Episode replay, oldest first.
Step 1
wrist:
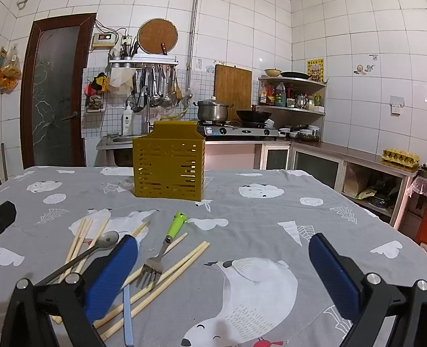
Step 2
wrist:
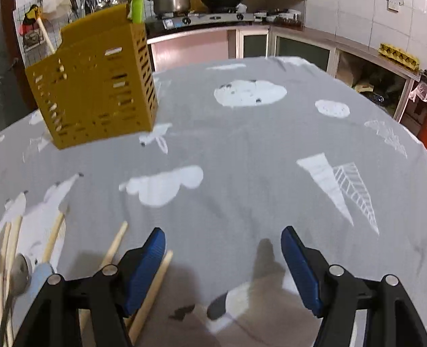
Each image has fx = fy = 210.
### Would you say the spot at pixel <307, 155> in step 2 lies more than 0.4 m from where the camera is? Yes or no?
no

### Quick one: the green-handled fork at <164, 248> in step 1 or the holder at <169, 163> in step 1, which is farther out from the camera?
the holder

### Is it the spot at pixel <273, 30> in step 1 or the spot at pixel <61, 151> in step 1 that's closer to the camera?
the spot at pixel <61, 151> in step 1

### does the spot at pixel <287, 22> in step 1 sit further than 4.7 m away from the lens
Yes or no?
no

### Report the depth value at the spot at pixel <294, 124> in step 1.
2.30 m

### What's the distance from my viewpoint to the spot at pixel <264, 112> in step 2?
0.25 m

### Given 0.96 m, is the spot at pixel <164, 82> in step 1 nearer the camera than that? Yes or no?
no

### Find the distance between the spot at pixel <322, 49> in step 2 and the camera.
1.01 m

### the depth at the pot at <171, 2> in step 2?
0.93 m

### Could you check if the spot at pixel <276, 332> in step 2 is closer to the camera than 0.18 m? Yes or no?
yes

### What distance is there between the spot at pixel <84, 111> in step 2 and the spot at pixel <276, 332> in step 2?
0.28 m

